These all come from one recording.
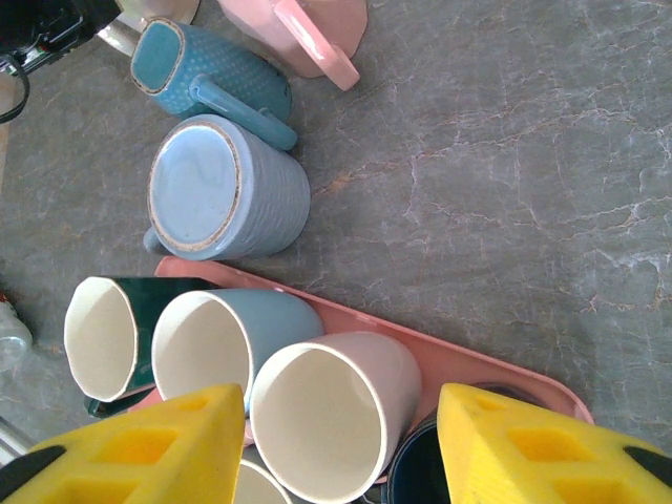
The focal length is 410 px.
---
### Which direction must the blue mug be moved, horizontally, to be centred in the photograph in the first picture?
Right.

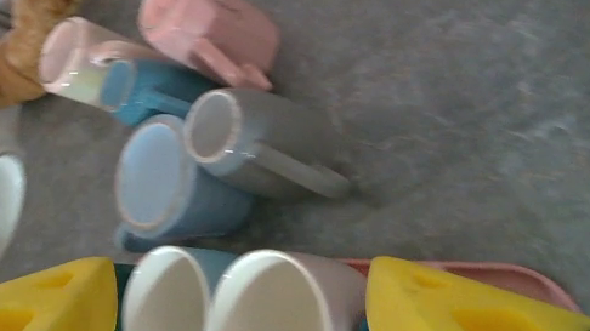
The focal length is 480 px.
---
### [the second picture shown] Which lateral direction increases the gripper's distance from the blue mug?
Right.

